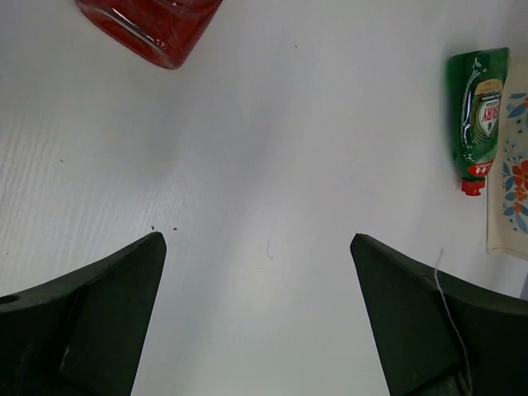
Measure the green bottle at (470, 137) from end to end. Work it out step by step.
True size: about 20.0 cm
Edge pixels: (465, 193), (478, 51)
Apparent size = sqrt((478 - 465)^2 + (193 - 51)^2) = 143 px
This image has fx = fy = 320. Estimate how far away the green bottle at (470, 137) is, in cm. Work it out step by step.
Depth = focal length * true size / apparent size = 320 * 20.0 / 143 = 44.8 cm
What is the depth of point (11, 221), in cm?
25.1
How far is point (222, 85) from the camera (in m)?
0.307
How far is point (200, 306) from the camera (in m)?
0.339
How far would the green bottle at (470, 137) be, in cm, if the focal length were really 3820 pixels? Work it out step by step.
Depth = focal length * true size / apparent size = 3820 * 20.0 / 143 = 534.3 cm
